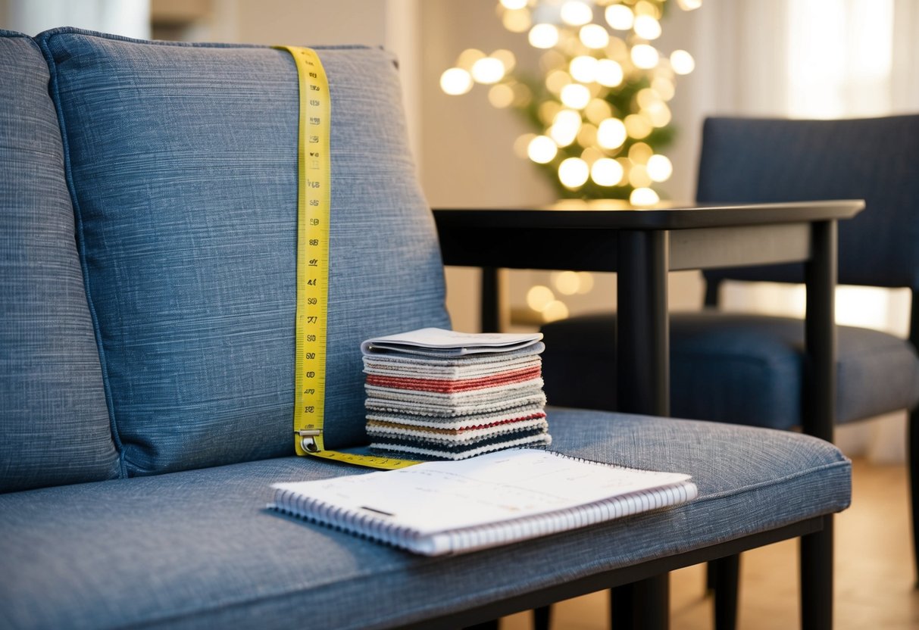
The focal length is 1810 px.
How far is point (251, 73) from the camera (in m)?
1.925
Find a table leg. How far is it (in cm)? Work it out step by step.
Location: (643, 322)
Endpoints: (642, 231), (643, 413)
Apparent size = √((643 − 642)² + (413 − 231)²) = 182 px
Physical size ≈ 20.2 cm
Depth = focal length × physical size / apparent size = 1810 × 20.2 / 182 = 200.9 cm
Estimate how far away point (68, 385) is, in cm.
174.3
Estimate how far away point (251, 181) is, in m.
1.881
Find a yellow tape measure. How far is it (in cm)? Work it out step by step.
Location: (315, 263)
Endpoints: (307, 50), (326, 457)
Apparent size = √((326 − 307)² + (457 − 50)²) = 407 px
Physical size ≈ 42.9 cm
Depth = focal length × physical size / apparent size = 1810 × 42.9 / 407 = 190.8 cm
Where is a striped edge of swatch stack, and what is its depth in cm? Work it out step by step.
Location: (453, 394)
Endpoints: (367, 394), (543, 394)
Apparent size = 543 − 367 = 176 px
Physical size ≈ 17.6 cm
Depth = focal length × physical size / apparent size = 1810 × 17.6 / 176 = 181.0 cm
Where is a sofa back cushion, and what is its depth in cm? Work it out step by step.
Location: (232, 238)
Endpoints: (195, 47), (276, 454)
Apparent size = √((276 − 195)² + (454 − 47)²) = 415 px
Physical size ≈ 42.6 cm
Depth = focal length × physical size / apparent size = 1810 × 42.6 / 415 = 185.8 cm
